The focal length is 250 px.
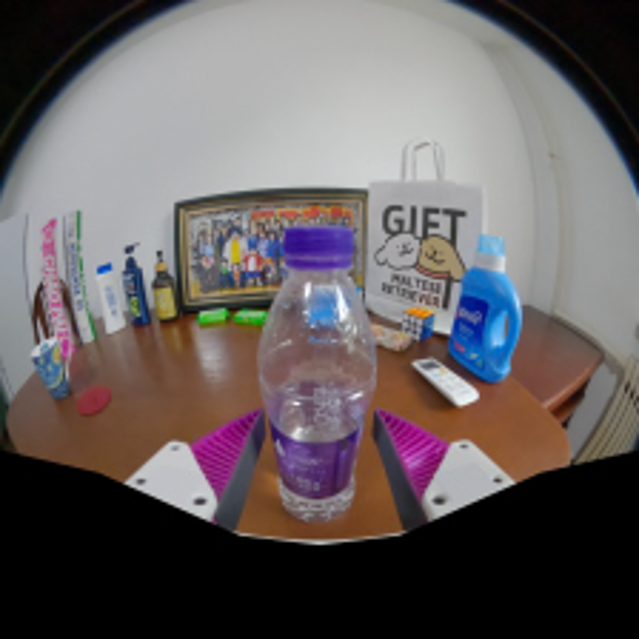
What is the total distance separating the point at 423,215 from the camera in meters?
0.48

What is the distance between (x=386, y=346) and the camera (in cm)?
46.8

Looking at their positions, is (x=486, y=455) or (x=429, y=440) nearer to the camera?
(x=429, y=440)

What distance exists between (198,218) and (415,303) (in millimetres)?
649

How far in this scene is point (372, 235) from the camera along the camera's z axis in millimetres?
604

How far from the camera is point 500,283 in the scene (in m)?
0.32

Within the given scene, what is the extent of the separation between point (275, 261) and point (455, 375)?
1.817 ft

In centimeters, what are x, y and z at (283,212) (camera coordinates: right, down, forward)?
(-10.9, -30.9, 67.9)

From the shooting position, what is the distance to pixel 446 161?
710 mm

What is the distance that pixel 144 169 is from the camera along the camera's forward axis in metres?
0.57

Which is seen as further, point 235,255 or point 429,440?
point 235,255

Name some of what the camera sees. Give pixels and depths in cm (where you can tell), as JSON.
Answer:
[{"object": "white remote control", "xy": [443, 377], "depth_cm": 34.3}, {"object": "clear plastic water bottle", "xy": [318, 386]}, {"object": "brown wooden table", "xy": [172, 386], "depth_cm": 35.2}, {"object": "blue detergent jug", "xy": [486, 309], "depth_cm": 34.4}]

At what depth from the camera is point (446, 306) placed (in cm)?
49.5

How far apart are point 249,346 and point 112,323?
0.47 meters

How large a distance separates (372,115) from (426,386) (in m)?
0.87

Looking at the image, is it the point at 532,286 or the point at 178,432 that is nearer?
the point at 178,432

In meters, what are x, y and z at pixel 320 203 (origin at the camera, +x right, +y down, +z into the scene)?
(-0.001, -0.340, 0.689)

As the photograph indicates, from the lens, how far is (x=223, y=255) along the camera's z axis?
0.67m
